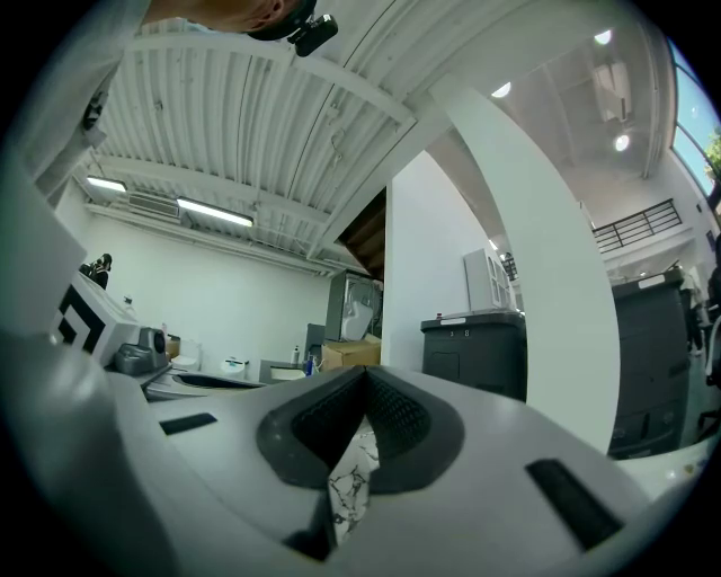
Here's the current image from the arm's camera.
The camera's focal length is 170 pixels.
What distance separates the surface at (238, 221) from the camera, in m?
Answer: 2.003 m.
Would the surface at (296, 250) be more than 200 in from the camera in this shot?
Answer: No.
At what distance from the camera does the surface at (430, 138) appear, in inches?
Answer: 41.5 in.
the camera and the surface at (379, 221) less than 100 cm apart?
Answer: No.
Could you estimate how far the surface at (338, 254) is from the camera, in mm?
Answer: 3248 mm.
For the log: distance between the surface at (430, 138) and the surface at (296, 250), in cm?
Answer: 315.4 cm.
